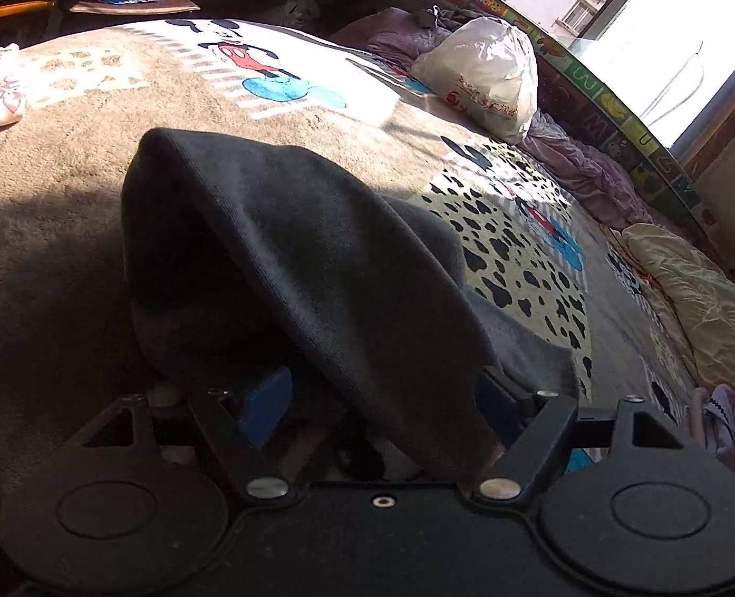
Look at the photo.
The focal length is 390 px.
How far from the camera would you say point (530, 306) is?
~42.0 cm

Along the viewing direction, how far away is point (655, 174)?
~127.6 cm

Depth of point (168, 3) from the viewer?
~76.0 cm

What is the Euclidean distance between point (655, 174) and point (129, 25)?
~181.4 cm

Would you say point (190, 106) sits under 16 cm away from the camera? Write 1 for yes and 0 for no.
0

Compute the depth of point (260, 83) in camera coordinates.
~43.2 cm

